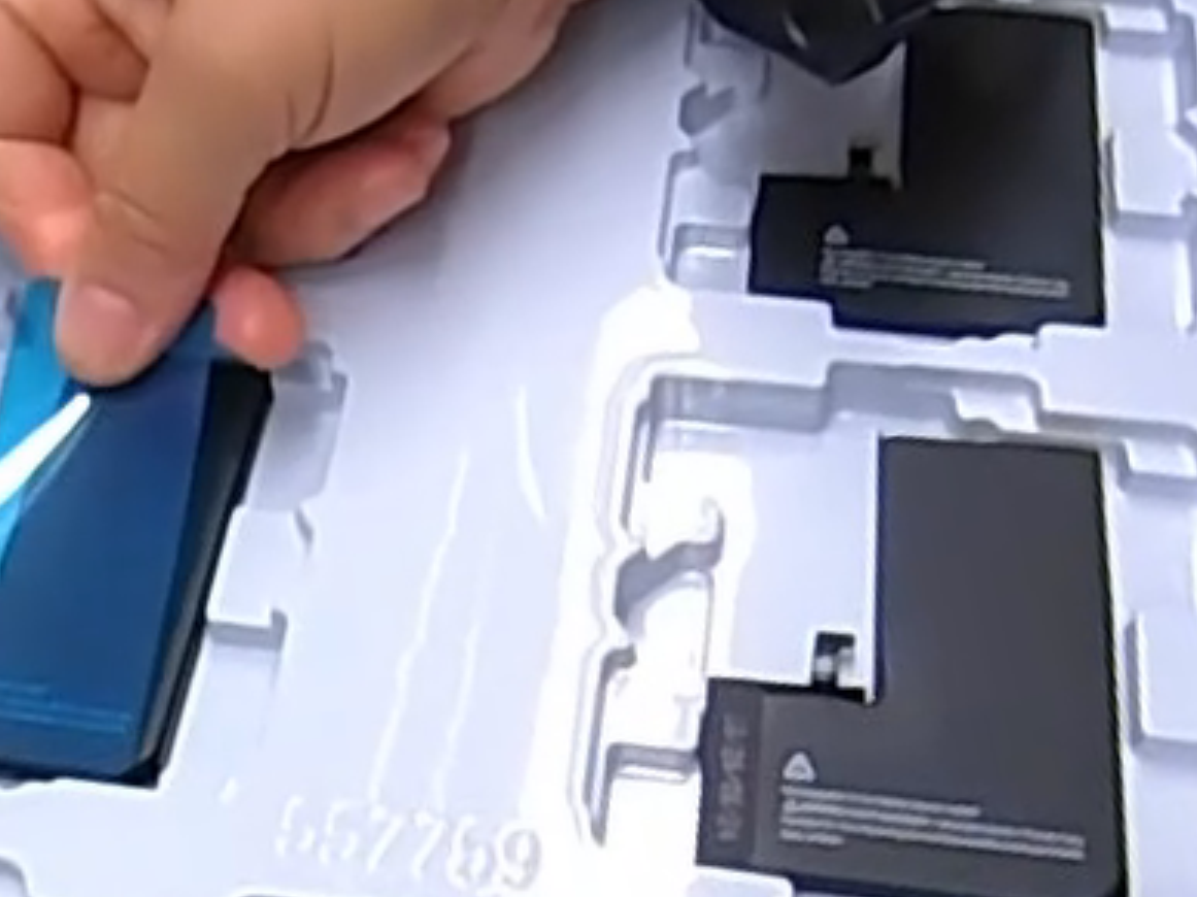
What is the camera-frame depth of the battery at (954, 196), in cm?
34.3
